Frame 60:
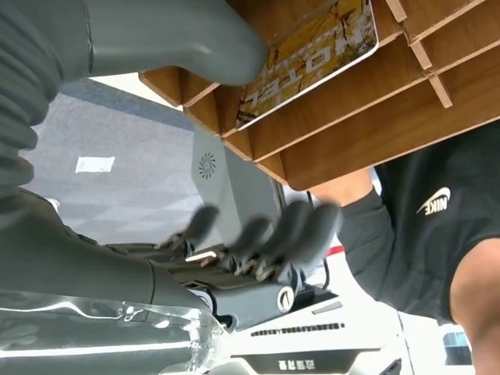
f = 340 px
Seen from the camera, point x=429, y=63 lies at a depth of 13.3 centimeters.
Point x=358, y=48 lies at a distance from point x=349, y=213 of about 44.3 centimeters.
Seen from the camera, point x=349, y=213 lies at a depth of 51.3 centimeters.
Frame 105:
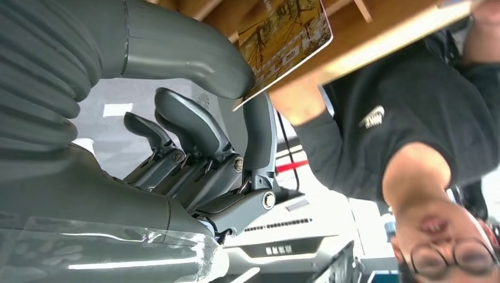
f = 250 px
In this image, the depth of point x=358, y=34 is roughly 16.9 centimeters.
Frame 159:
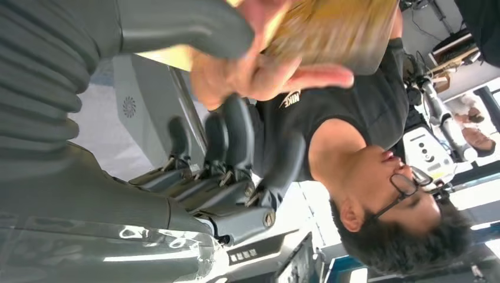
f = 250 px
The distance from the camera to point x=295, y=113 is 62.1 centimeters.
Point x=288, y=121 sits 61.7 centimeters from the camera.
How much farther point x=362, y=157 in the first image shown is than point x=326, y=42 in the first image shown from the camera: 7.0 centimeters.
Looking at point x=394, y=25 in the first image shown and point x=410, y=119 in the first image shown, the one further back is point x=410, y=119 in the first image shown.
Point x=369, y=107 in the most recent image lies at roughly 63.2 centimeters from the camera.
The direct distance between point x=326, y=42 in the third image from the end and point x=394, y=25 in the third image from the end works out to 3.5 centimeters.
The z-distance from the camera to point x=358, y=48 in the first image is 9.5 centimeters.
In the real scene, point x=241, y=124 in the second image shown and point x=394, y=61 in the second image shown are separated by 60.0 centimeters, point to point.
